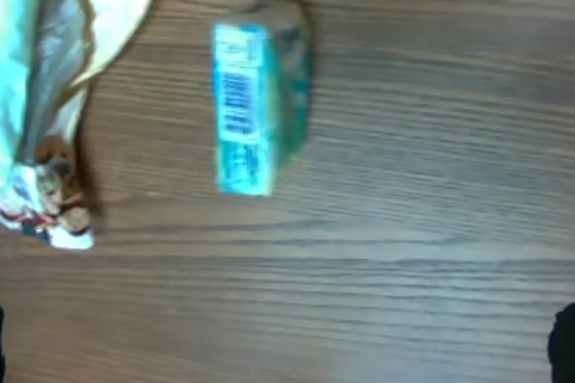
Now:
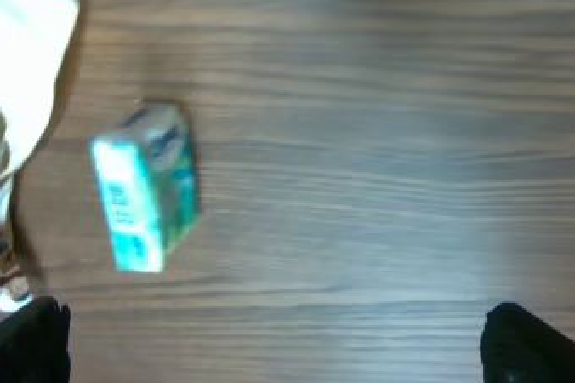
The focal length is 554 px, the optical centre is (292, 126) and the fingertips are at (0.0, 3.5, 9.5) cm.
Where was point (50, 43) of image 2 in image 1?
out of view
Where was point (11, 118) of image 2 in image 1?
[99, 7]
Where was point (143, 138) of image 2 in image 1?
[274, 27]
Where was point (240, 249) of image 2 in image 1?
[347, 188]
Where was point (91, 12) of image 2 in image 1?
out of view
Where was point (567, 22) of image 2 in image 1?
out of view
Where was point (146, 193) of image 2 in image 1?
[269, 94]
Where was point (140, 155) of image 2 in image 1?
[270, 45]
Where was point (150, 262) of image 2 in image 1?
[260, 184]
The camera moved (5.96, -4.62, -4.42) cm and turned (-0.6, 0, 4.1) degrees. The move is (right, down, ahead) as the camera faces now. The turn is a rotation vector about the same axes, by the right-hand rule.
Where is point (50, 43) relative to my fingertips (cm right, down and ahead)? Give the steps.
Match in image 1: out of view, so can't triangulate
Estimated depth: about 27.4 cm
Right of the camera: about -12.1 cm
Down from the camera: about -4.2 cm
Offset = (right, down, depth) - fingertips = (-12.1, -4.2, 27.4) - (0.0, 3.5, 9.5) = (-12.1, -7.7, 17.9) cm
Between the fingers? no
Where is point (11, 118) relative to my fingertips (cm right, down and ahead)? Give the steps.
Match in image 1: (99, 7)
Lens distortion: small
Corrected for the turn = (99, 7) rotated by (0.6, 0, -4.1) degrees = (90, 15)
Disparity in y = 15 - 118 = -103 px
Pixels from centre = 15 - 126 = -111 px
Depth = (focal length * move down - pixels from centre * move ahead) / disparity = (554 * (-4.62) - (-111) * (-4.42)) / (-103) = (-2559.48 - 490.62) / (-103) = -3050.1 / (-103) = 29.6 cm
Right of the camera: about -15.2 cm
Down from the camera: about -0.5 cm
Offset = (right, down, depth) - fingertips = (-15.2, -0.5, 29.6) - (0.0, 3.5, 9.5) = (-15.2, -4.0, 20.1) cm
Between the fingers? no
